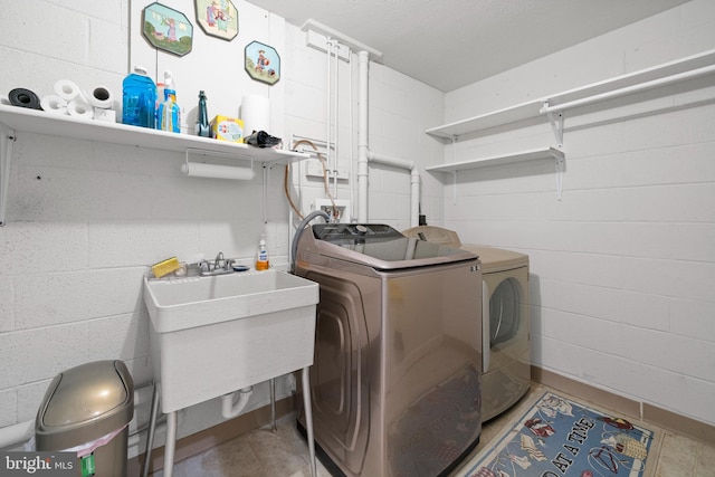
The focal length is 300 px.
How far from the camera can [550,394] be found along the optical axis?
204cm

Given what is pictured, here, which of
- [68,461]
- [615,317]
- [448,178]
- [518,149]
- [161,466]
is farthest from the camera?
[448,178]

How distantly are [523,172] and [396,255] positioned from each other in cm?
163

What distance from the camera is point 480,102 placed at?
2.58 meters

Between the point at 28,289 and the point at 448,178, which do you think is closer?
the point at 28,289

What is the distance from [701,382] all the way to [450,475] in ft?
4.84

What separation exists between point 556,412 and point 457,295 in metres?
1.23

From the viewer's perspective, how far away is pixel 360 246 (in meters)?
1.43

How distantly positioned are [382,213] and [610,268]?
1551 millimetres

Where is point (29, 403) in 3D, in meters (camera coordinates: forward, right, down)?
(1.17, -1.29, 0.65)

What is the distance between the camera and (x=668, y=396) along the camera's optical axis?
1695mm

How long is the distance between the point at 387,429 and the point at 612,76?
2451 millimetres

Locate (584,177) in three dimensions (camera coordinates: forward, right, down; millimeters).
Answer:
(1998, 1529, -413)

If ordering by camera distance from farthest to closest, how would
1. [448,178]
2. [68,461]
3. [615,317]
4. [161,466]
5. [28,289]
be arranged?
[448,178]
[615,317]
[161,466]
[28,289]
[68,461]

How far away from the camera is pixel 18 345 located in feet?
3.74

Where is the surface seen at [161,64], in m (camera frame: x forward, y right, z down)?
(1.40, -0.92, -0.82)

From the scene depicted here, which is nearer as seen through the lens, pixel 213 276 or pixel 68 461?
pixel 68 461

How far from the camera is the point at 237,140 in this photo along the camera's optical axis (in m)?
1.43

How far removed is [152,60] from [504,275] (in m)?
2.15

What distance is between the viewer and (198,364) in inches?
38.8

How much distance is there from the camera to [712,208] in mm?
1574

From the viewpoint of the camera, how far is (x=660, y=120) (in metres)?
1.72

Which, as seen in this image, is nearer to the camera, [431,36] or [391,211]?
[431,36]
